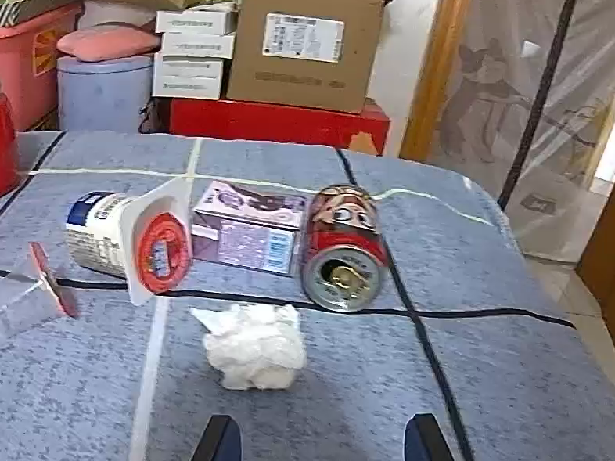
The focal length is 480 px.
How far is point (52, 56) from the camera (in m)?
0.684
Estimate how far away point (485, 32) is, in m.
1.101
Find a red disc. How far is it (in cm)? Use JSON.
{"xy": [54, 285], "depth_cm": 22.8}
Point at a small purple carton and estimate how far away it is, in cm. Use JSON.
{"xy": [246, 232], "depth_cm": 29.9}
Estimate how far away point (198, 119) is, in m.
0.771
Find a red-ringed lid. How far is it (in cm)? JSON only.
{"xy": [163, 254], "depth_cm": 27.1}
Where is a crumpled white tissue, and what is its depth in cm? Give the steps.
Pixel: (258, 347)
Edges: (203, 347), (305, 347)
Apparent span = 305 - 203 = 102 px
Actual span ≈ 4.9 cm
Distance = focal length × actual span / apparent span = 480 × 4.9 / 102 = 23.1 cm
